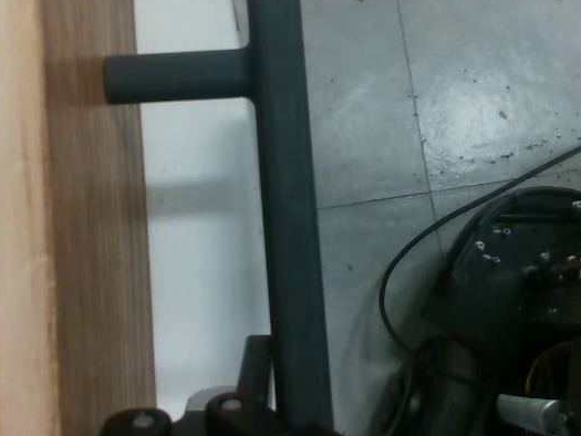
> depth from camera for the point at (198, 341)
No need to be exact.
26 cm
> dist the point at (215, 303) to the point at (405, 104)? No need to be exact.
61 cm
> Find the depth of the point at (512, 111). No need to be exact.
82 cm
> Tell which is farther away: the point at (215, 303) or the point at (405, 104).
The point at (405, 104)
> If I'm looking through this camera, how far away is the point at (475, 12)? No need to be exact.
84 cm
